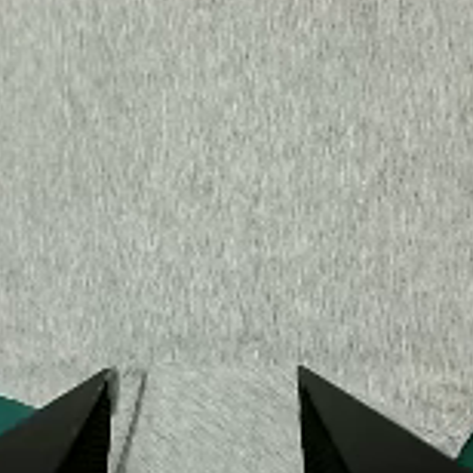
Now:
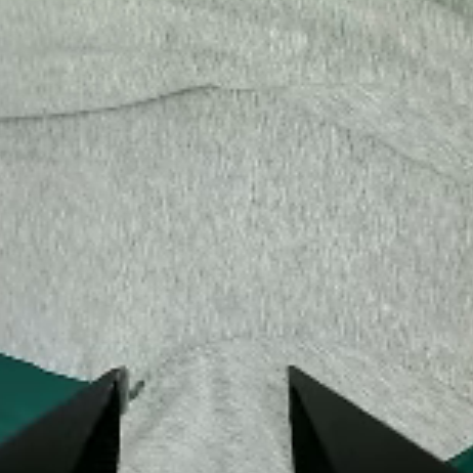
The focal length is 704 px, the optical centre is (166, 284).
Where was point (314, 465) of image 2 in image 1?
on the gripper
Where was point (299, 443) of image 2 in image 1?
on the gripper
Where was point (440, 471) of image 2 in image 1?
on the gripper
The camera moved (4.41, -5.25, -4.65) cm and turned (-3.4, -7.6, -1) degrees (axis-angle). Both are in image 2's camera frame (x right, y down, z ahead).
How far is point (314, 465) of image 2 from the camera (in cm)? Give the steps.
Same point in image 1: it moves with the camera, so can't triangulate
Estimated depth ≈ 13.7 cm
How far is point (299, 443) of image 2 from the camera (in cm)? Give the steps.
Same point in image 1: it moves with the camera, so can't triangulate
Estimated depth ≈ 15.0 cm
